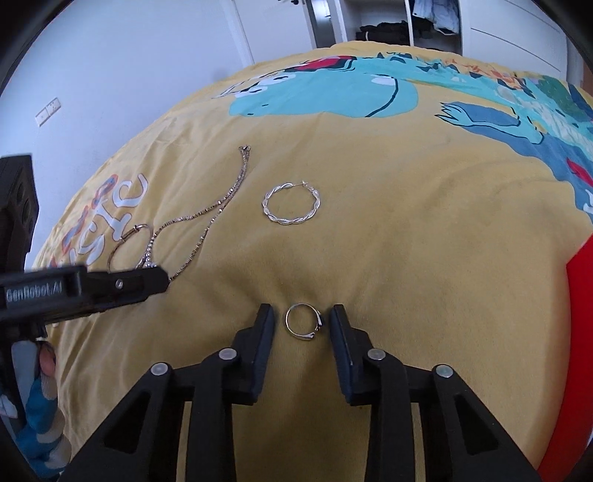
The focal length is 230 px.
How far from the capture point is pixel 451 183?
13.4 centimetres

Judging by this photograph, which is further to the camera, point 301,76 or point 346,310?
point 301,76

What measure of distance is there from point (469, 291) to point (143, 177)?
371 millimetres

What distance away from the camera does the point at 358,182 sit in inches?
5.99

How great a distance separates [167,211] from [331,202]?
0.158 meters

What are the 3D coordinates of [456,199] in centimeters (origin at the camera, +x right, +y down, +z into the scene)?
(10.5, -3.6, 12.6)

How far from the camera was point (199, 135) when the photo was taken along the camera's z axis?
0.286 metres

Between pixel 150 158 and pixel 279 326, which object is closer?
pixel 279 326

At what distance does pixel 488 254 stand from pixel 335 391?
11.2 cm

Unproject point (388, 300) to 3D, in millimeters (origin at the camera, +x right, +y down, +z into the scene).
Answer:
(42, 23, 104)

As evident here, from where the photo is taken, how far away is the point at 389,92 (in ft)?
0.823

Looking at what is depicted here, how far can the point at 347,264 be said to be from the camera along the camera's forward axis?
12.0 cm

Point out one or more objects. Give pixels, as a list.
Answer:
- bangle [125,241]
- white wall [129,55]
- small silver ring [303,320]
- necklace [219,207]
- twisted hoop [291,204]

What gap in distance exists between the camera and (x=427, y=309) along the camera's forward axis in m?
0.096

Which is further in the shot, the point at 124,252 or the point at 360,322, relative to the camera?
the point at 124,252

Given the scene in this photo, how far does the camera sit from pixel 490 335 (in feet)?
0.257

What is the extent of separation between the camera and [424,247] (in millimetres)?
114

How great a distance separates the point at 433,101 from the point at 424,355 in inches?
12.04
